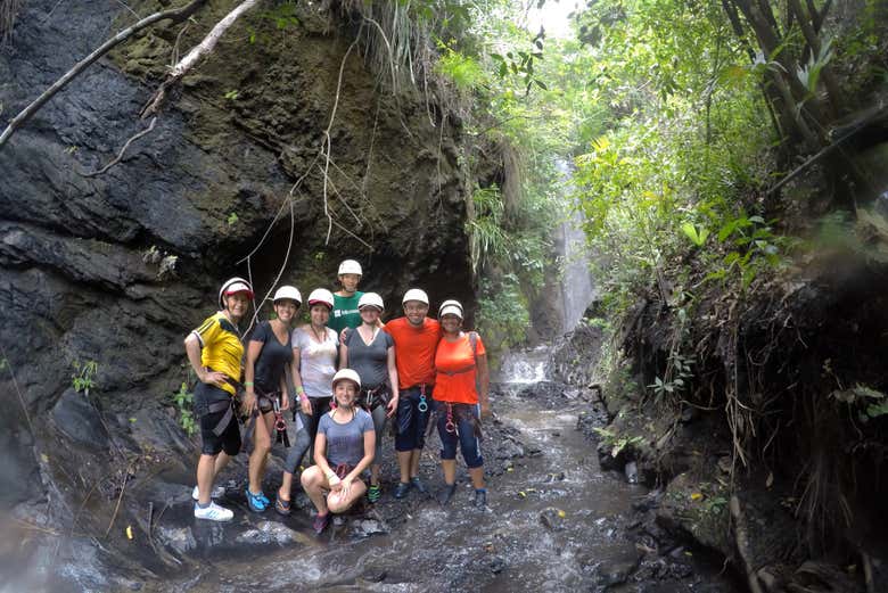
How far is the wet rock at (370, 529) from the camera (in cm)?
544.9
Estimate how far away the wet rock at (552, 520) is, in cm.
575.8
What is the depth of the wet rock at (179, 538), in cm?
494.5
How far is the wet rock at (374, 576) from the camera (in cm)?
469.5
